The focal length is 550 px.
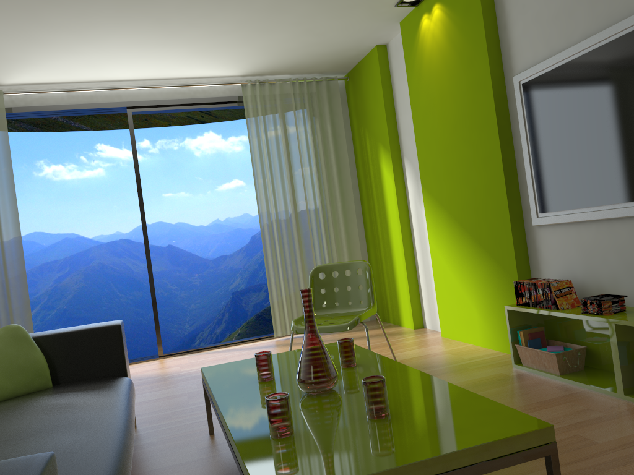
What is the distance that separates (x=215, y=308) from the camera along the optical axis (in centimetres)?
1147

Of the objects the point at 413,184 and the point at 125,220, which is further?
the point at 125,220

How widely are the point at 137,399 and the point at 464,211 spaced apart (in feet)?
8.73

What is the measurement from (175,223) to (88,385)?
8893 millimetres

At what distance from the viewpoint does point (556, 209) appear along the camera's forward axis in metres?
3.19

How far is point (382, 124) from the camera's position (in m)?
5.13

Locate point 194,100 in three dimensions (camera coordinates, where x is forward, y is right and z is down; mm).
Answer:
(5418, -1213, -1353)

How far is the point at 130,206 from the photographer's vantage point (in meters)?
11.1

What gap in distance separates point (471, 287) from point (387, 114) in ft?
6.16

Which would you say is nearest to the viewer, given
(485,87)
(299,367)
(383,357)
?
(299,367)

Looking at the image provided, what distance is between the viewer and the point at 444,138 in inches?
162

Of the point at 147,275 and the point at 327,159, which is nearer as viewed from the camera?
the point at 327,159

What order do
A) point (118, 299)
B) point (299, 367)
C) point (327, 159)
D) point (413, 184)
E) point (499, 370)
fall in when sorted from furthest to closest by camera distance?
point (118, 299) > point (327, 159) > point (413, 184) > point (499, 370) > point (299, 367)

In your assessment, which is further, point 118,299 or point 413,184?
point 118,299

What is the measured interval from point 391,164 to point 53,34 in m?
2.91

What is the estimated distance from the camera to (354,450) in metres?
1.49

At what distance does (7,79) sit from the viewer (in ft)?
15.4

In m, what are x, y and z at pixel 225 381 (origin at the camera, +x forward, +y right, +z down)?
(2.48, -0.41, 0.65)

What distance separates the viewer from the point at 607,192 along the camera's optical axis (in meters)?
2.83

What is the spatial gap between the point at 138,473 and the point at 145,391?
1.62 metres

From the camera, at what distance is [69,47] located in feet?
13.7

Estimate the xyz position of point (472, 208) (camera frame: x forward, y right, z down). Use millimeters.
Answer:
(3889, 1099, -208)

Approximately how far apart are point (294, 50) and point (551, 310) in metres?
3.17
